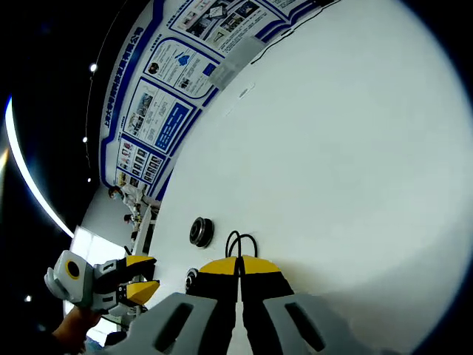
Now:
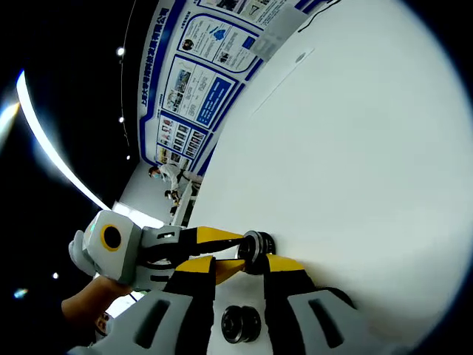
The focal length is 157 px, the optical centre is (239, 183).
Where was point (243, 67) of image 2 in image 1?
[201, 93]
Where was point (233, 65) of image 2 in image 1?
[192, 91]
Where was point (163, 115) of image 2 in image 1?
[124, 138]
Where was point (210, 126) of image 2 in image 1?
[167, 150]
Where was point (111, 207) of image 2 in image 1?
[73, 231]
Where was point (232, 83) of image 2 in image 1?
[190, 108]
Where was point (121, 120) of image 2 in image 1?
[84, 140]
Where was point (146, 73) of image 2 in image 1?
[112, 93]
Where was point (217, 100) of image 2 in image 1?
[175, 125]
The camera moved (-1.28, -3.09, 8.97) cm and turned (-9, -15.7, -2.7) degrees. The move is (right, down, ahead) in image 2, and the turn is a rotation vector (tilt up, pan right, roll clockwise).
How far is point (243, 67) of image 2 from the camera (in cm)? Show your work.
Same point in image 1: (201, 93)
Lens distortion: too large to triangulate
Depth by eye ~ 168.4 cm
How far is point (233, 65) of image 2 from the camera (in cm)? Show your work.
Same point in image 1: (192, 91)
Lens distortion: too large to triangulate
Depth by eye ~ 167.1 cm
